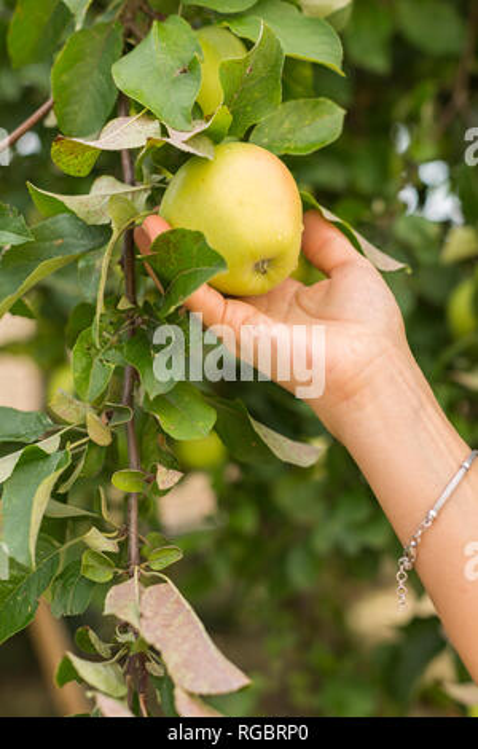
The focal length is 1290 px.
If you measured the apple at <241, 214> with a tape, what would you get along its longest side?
~0.073 m.
